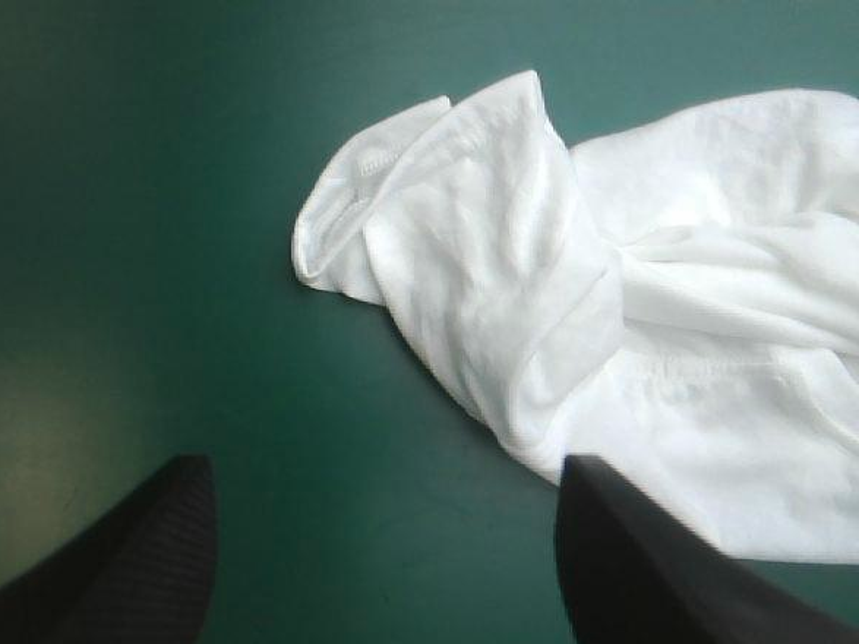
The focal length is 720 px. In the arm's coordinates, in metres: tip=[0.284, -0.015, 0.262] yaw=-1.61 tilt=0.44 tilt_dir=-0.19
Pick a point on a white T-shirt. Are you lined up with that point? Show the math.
White T-shirt: at (635, 296)
Going straight down, the gripper lands at: (358, 422)
Error right in the picture: about 0.120 m
Error up in the picture: about 0.050 m
Picture right, in the arm's axes = (cos(yaw), sin(yaw)) = (cos(-1.61), sin(-1.61)) = (-0.039, -0.999)
Picture up, in the arm's axes = (-sin(yaw), cos(yaw)) = (0.999, -0.039)
Move = error right * picture right + error up * picture up = 0.120 * (-0.039, -0.999) + 0.050 * (0.999, -0.039) = (0.045, -0.122) m
New position = tip + move = (0.284, -0.015) + (0.045, -0.122) = (0.329, -0.137) m
Distance to move = sqrt(0.045^2 + (-0.122)^2) = 0.130 m
Lined up (within 0.02 m)? 0.130 >= 0.02, so no
